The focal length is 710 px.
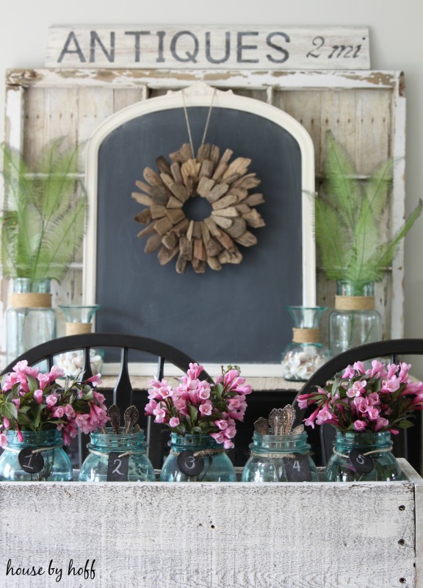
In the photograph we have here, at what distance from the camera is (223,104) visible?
2680 mm

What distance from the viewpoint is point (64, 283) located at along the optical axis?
2756mm

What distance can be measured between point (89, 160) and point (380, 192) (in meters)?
1.11

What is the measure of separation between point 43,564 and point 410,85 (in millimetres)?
2427

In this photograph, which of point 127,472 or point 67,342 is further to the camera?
point 67,342

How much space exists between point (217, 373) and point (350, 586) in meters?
1.85

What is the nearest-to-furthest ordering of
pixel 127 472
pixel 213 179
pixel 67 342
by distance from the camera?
pixel 127 472
pixel 67 342
pixel 213 179

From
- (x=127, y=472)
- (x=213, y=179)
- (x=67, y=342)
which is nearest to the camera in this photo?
(x=127, y=472)

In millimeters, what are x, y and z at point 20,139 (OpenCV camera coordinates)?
(-736, -597, 2727)

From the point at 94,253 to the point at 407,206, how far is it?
48.1 inches

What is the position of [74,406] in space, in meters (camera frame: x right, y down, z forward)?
(-0.19, 0.15, 0.97)

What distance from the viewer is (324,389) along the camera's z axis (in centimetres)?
99

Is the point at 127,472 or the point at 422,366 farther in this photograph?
the point at 422,366

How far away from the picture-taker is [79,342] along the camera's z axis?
1535 millimetres

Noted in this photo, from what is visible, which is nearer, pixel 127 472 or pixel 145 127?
pixel 127 472

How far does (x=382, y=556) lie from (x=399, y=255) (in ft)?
6.52

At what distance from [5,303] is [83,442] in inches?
46.0

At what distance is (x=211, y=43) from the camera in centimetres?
271

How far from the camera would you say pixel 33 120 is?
2.75 meters

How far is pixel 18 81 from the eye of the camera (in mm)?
2705

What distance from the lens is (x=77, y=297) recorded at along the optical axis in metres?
2.76

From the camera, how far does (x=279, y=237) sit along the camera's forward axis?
2.69 meters

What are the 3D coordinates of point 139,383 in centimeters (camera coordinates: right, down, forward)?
(-25, 31, 245)
